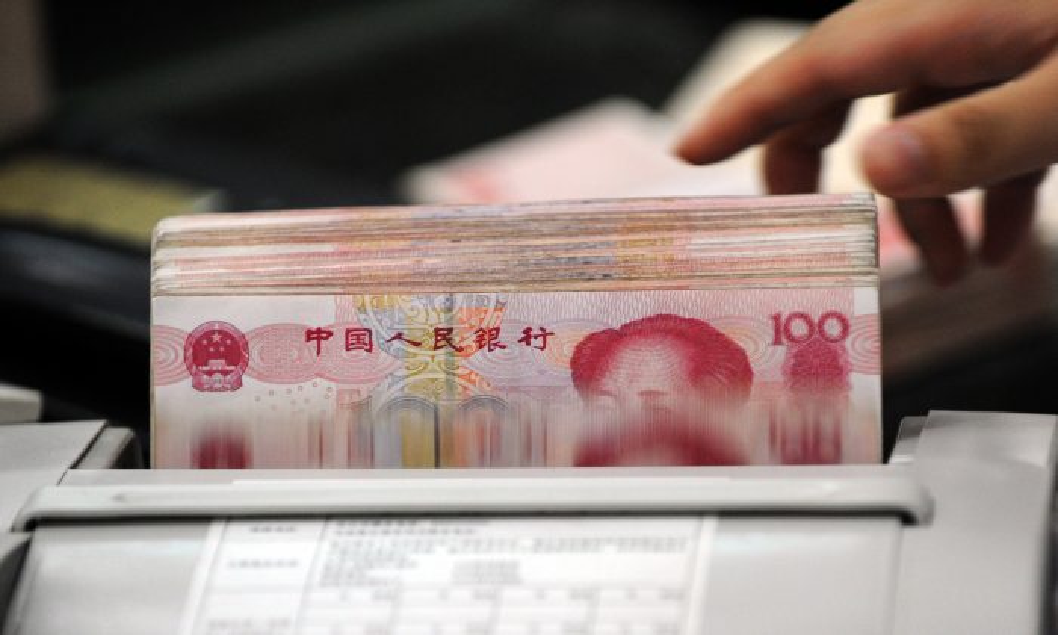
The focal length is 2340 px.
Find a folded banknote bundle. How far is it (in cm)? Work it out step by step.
Pixel: (520, 334)
Endpoints: (151, 346), (877, 328)
Size in the image = √((877 − 151)² + (346 − 328)²) = 726 px
Actual size ≈ 15.5 cm
Distance from the camera = focal length × actual size ÷ size in the image = 2340 × 15.5 ÷ 726 = 50.0 cm
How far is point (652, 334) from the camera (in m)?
0.498
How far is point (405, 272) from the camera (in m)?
0.500
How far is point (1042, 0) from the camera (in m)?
0.540
